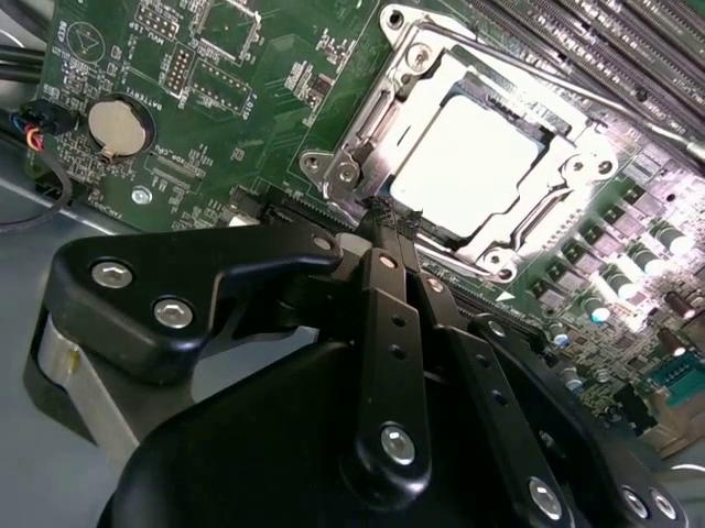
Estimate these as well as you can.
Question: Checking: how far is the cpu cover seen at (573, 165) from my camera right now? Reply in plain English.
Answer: Estimated at 15.7 cm.

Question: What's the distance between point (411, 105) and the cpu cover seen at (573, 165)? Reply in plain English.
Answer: Close to 6.4 cm.

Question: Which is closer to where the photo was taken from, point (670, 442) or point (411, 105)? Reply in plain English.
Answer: Pretty sure it's point (411, 105).

